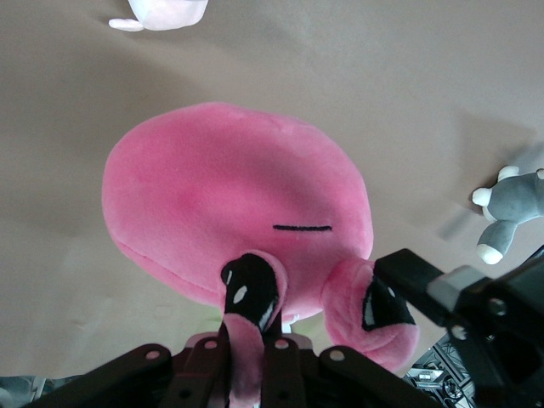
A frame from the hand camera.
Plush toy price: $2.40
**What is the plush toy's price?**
$2.40

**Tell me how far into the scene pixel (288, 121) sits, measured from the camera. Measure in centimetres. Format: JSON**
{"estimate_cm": 19.0}

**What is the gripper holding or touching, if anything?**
The gripper appears to be touching a pink plush toy.

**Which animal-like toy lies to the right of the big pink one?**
the grey and white plush

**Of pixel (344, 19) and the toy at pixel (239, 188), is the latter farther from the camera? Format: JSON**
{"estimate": false}

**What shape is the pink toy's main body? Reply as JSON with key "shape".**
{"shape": "rounded"}

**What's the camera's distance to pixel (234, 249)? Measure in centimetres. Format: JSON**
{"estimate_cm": 16.5}

